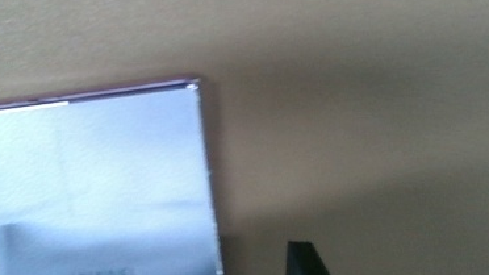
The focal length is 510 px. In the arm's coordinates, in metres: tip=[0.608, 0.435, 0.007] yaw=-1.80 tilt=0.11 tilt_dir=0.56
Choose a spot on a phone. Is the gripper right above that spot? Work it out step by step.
Phone: at (93, 225)
Spot straight below the gripper: (142, 254)
Gap right in the picture ≈ -0.014 m
Gap up in the picture ≈ 0.011 m
Picture right, in the arm's axes = (cos(yaw), sin(yaw)) = (cos(-1.80), sin(-1.80)) = (-0.227, -0.974)
Picture up, in the arm's axes = (-sin(yaw), cos(yaw)) = (0.974, -0.227)
Move = gap right * picture right + gap up * picture up = -0.014 * (-0.227, -0.974) + 0.011 * (0.974, -0.227) = (0.014, 0.011) m
New position = tip + move = (0.608, 0.435) + (0.014, 0.011) = (0.622, 0.446) m
Distance to move = sqrt(0.014^2 + 0.011^2) = 0.018 m
Lined up (within 0.02 m)? 0.018 < 0.02, so yes
